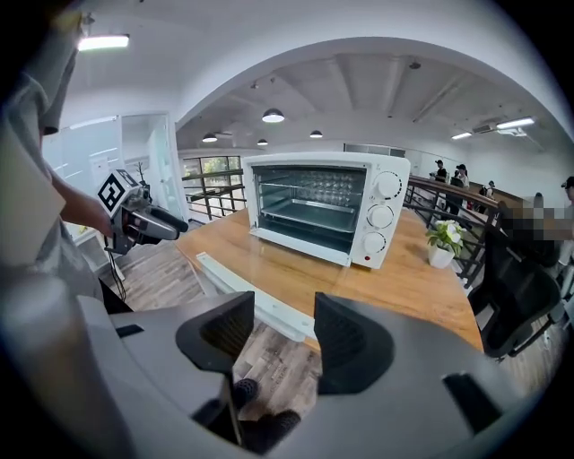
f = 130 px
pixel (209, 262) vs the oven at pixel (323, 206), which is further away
The oven at pixel (323, 206)
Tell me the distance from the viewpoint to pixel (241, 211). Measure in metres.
0.760 m
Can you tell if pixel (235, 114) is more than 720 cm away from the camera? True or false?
False
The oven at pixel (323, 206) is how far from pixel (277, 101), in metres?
4.911 m
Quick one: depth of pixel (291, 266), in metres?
0.350 m
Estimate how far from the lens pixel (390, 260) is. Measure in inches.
13.8 in
